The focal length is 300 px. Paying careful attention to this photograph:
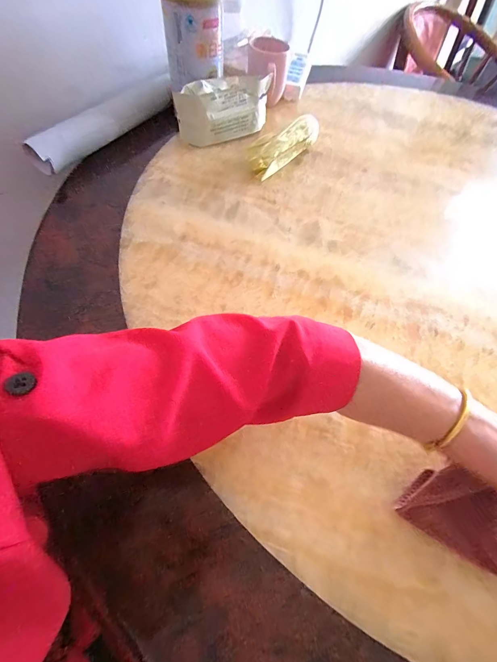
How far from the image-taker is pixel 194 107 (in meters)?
0.49

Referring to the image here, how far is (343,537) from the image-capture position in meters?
0.26

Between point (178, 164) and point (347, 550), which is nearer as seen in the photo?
point (347, 550)

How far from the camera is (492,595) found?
0.24 meters

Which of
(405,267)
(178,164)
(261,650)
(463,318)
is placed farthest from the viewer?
(178,164)

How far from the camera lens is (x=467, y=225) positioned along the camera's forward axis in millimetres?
502

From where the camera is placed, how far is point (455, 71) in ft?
5.45

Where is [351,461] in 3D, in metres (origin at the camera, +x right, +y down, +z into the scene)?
(0.102, 0.129, 0.290)

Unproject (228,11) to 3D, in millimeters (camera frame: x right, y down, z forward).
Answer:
(-34, -558, 515)

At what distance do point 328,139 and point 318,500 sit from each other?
25.21 inches

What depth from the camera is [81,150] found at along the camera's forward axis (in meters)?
0.50

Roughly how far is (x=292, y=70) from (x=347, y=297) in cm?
65.2

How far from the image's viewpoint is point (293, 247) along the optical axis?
1.435 feet

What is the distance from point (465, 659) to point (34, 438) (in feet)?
1.10

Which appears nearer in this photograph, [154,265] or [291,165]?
[154,265]

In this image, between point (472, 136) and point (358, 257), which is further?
point (472, 136)

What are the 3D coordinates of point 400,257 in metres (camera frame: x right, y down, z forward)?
(0.233, -0.113, 0.452)

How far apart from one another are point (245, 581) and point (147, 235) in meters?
0.41

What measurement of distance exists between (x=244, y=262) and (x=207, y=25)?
1.282ft

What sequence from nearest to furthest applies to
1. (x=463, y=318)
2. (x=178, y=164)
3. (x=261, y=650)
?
(x=261, y=650) < (x=463, y=318) < (x=178, y=164)

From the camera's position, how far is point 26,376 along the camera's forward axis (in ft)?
0.45

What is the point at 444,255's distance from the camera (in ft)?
1.51

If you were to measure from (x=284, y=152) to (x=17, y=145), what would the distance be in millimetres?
410
